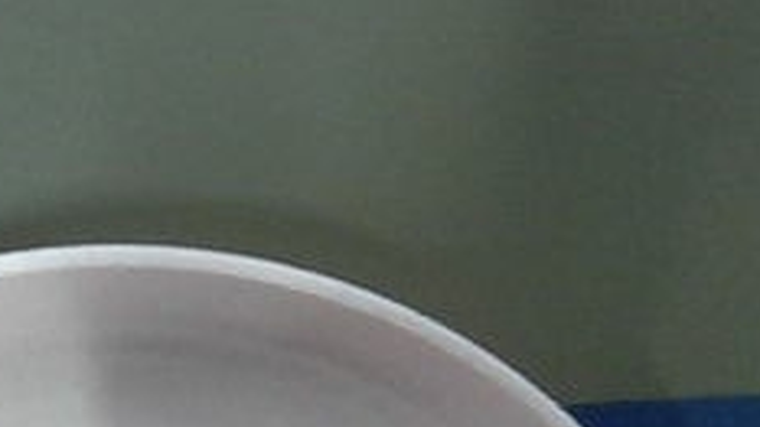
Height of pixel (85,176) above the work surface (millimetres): 0
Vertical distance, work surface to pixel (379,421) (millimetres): 16
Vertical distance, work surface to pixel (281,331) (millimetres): 19
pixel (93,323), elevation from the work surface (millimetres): 16
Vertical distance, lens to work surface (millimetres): 240
